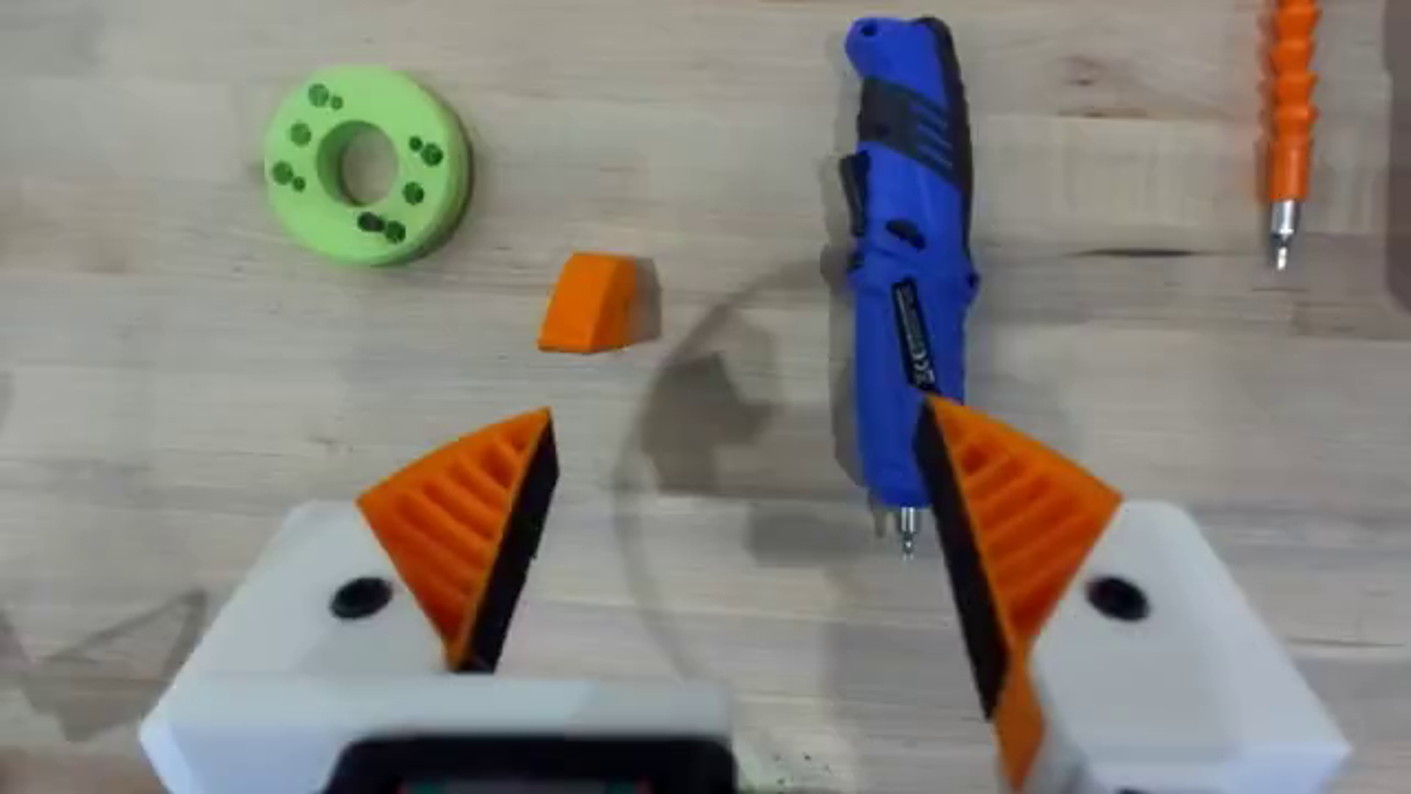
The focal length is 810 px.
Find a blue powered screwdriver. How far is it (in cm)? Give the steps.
Pixel: (909, 175)
Edges: (851, 288), (976, 282)
Size in pixels = √((976 − 851)² + (288 − 282)²) = 125 px
Physical size ≈ 5.2 cm
Depth = focal length × physical size / size in pixels = 810 × 5.2 / 125 = 33.7 cm
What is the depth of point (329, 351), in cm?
38.6
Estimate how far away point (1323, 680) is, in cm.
36.8
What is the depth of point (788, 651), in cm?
38.3
